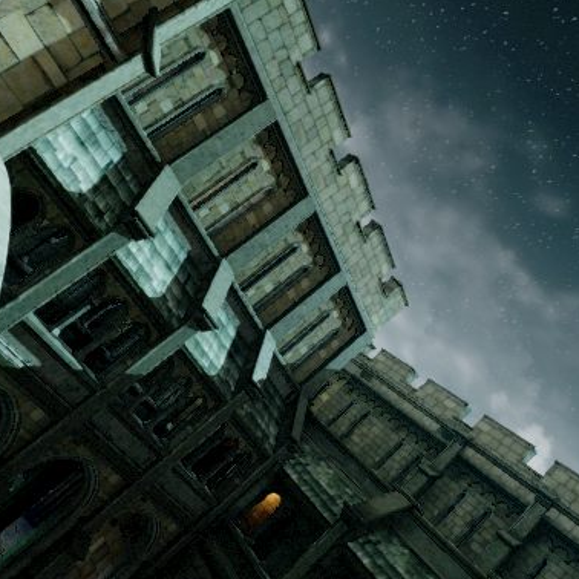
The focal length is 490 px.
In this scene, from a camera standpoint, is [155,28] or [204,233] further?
[204,233]

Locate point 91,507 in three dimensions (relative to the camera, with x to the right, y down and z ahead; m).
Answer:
(-5.58, 6.10, 13.63)

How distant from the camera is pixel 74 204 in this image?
10.4m

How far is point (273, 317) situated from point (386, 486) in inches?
264

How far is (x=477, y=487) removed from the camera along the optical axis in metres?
18.5

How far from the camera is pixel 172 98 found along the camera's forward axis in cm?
1221

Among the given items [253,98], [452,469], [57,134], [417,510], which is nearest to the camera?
[57,134]

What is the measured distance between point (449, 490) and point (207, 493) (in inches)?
365

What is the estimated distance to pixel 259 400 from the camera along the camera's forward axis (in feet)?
53.8

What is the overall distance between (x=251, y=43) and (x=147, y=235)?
5776 mm

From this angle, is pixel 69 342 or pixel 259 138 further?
pixel 69 342

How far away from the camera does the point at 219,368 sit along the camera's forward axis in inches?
572

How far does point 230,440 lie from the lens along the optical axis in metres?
23.3

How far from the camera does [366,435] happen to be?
21.9 meters

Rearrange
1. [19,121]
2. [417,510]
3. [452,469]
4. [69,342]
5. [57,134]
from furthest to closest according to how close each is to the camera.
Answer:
[452,469] → [69,342] → [417,510] → [57,134] → [19,121]

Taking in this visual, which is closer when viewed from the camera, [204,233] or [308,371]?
[204,233]

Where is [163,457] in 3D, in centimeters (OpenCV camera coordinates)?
(-368, 484, 1413)

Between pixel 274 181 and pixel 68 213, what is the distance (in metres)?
6.25

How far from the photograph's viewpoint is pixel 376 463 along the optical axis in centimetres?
2074

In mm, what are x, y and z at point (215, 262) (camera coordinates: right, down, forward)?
(-2223, -797, 14423)

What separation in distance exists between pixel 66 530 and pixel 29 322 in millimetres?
6515

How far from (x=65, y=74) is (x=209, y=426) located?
399 inches

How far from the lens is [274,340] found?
16.7 metres
